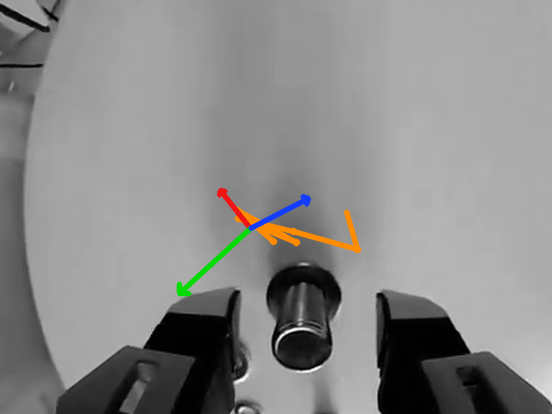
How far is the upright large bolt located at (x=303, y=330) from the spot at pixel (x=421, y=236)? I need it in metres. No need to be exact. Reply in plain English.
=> Looks like 0.09 metres.
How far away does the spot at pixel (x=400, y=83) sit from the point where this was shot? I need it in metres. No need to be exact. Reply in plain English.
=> It's 0.14 metres away.
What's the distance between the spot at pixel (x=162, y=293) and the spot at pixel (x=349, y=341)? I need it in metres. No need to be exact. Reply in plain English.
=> My estimate is 0.11 metres.
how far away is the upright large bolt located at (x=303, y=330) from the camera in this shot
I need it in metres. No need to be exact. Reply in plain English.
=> Around 0.08 metres.
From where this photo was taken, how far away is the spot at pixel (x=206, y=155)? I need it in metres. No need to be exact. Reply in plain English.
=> Somewhere near 0.15 metres.
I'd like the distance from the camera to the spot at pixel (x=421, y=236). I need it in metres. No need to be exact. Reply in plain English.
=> I'd say 0.13 metres.
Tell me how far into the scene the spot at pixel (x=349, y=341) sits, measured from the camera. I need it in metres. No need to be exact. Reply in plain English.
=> It's 0.14 metres away.
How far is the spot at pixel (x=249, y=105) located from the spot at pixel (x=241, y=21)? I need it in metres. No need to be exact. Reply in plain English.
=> About 0.06 metres.
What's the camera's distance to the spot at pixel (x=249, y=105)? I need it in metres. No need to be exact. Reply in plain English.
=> The spot at pixel (x=249, y=105) sits about 0.15 metres away.
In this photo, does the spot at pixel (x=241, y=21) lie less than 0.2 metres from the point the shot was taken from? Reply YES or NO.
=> YES
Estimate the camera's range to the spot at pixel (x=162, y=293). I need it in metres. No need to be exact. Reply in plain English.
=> Looks like 0.15 metres.
